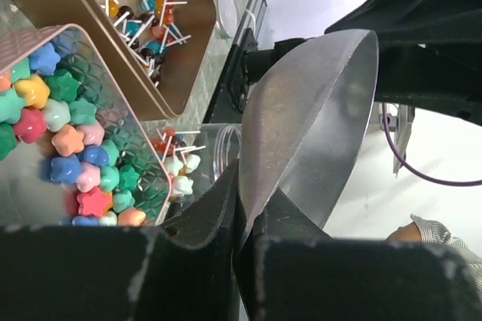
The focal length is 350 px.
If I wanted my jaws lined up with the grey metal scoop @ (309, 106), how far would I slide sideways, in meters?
Right by 0.019 m.
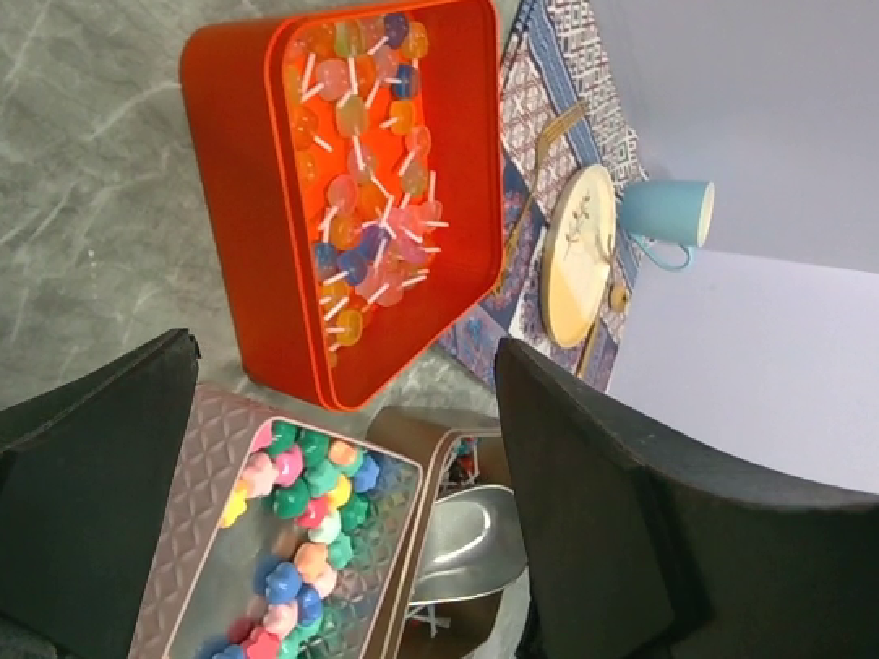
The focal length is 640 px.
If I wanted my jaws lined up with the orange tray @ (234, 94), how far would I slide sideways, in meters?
Left by 0.050 m.
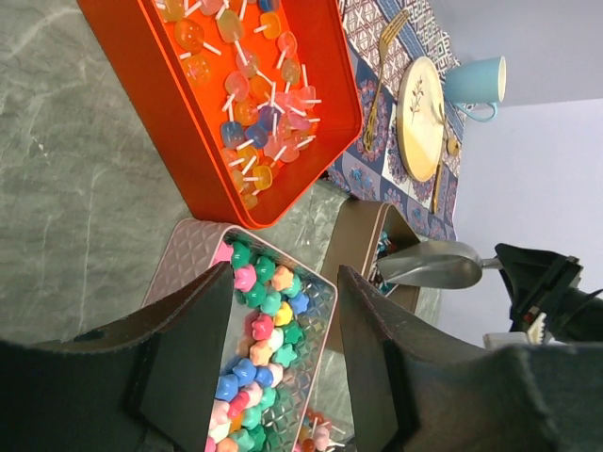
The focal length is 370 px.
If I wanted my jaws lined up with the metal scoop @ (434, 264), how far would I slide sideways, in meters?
Right by 0.187 m.
